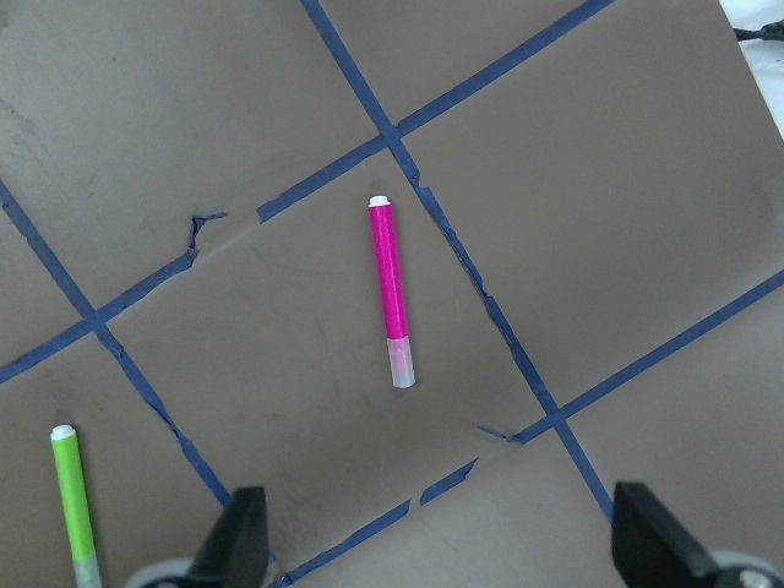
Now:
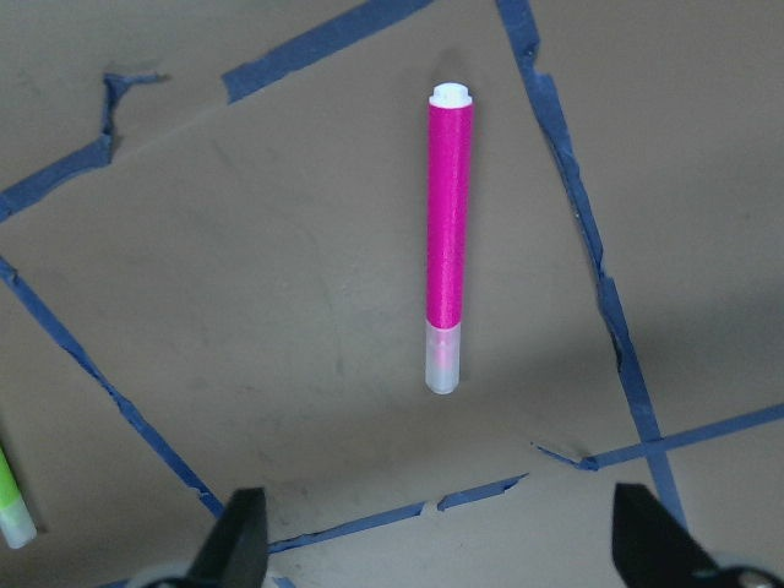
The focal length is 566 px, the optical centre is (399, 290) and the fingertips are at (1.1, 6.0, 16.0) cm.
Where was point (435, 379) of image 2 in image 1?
[399, 379]
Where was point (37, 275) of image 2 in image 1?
[136, 347]
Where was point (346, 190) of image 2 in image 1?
[329, 264]
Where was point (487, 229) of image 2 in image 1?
[413, 275]
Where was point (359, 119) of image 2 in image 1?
[332, 223]
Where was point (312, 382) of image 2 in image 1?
[319, 403]
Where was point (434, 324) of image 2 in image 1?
[391, 337]
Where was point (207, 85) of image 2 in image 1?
[249, 215]
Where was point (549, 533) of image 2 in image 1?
[507, 513]
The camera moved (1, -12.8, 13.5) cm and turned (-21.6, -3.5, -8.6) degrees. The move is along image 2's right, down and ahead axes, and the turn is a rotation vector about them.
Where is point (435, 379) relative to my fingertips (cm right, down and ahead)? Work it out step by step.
In image 1: (399, 379)
Lens distortion: small
Corrected for the turn = (399, 379) rotated by (21.6, 3.5, 8.6) degrees = (437, 165)
Shift in y = 165 − 379 = -214 px
Pixels from centre = 165 − 290 = -125 px
Depth = (focal length × move down − pixels from centre × move ahead) ÷ shift = (566 × (-12.8) − (-125) × 13.5) ÷ (-214) = (-7244.8 − (-1687.5)) ÷ (-214) = -5557.3 ÷ (-214) = 26.0 cm
Right of the camera = (x − centre x) × depth ÷ focal length = (435 − 399) × 26.0 ÷ 566 = 1.7 cm
Down from the camera = (y − centre y) × depth ÷ focal length = (379 − 290) × 26.0 ÷ 566 = 4.1 cm
From the fingertips = (right, down, depth) − fingertips = (1.7, 4.1, 26.0) − (1.1, 6.0, 16.0) = (0.6, -1.9, 10.0) cm
Between the fingers? no
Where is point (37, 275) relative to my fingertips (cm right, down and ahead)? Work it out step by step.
In image 1: (136, 347)
Lens distortion: small
Corrected for the turn = (136, 347) rotated by (21.6, 3.5, 8.6) degrees = (177, 92)
Shift in y = 92 − 275 = -183 px
Pixels from centre = 92 − 290 = -198 px
Depth = (focal length × move down − pixels from centre × move ahead) ÷ shift = (566 × (-12.8) − (-198) × 13.5) ÷ (-183) = (-7244.8 − (-2673)) ÷ (-183) = -4571.8 ÷ (-183) = 25.0 cm
Right of the camera = (x − centre x) × depth ÷ focal length = (37 − 399) × 25.0 ÷ 566 = -16.0 cm
Down from the camera = (y − centre y) × depth ÷ focal length = (275 − 290) × 25.0 ÷ 566 = -0.7 cm
From the fingertips = (right, down, depth) − fingertips = (-16.0, -0.7, 25.0) − (1.1, 6.0, 16.0) = (-17.1, -6.7, 9.0) cm
Between the fingers? no
